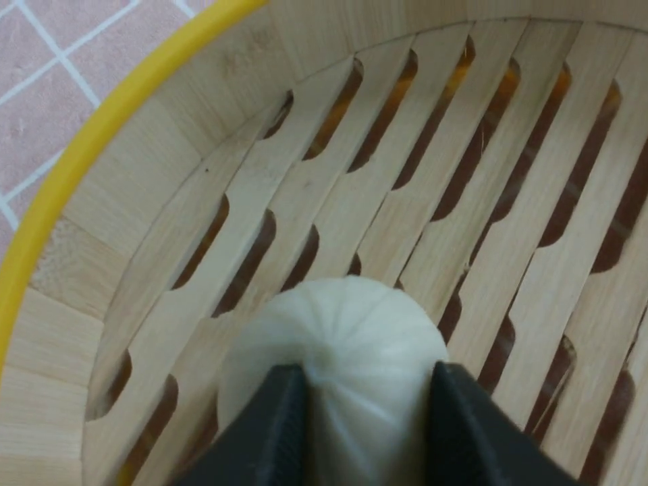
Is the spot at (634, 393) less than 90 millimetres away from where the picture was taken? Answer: no
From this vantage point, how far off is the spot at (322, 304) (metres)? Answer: The spot at (322, 304) sits about 0.115 metres away.
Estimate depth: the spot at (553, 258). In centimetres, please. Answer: Looks like 15.3 centimetres.
